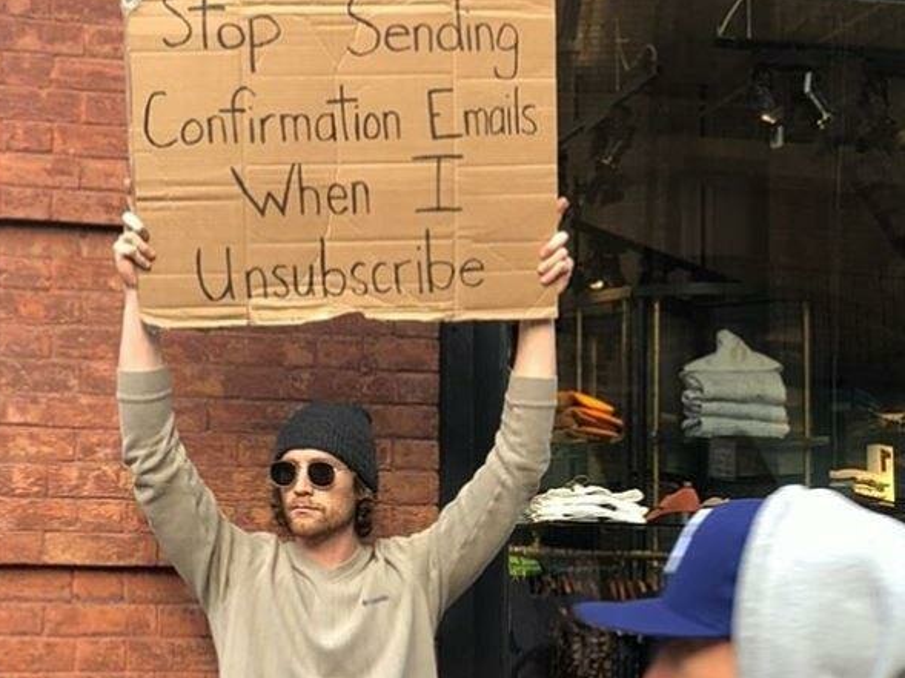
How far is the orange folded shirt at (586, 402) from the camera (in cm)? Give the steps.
Edge pixels: (557, 402), (614, 407)
Physical span ≈ 24.8 cm
Apparent span = √((614 − 557)² + (407 − 402)²) = 57 px
Focal length ≈ 1360 px
Distance from the camera = focal length × physical span / apparent span = 1360 × 24.8 / 57 = 591.7 cm
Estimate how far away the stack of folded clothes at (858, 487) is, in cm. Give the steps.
Edge pixels: (830, 472), (895, 503)
Physical span ≈ 33.9 cm
Apparent span = √((895 − 830)² + (503 − 472)²) = 72 px
Distance from the camera = focal length × physical span / apparent span = 1360 × 33.9 / 72 = 640.3 cm
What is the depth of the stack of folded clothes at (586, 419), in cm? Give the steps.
Edge pixels: (556, 420), (623, 421)
Physical span ≈ 29.1 cm
Apparent span = √((623 − 556)² + (421 − 420)²) = 67 px
Distance from the camera = focal length × physical span / apparent span = 1360 × 29.1 / 67 = 590.7 cm
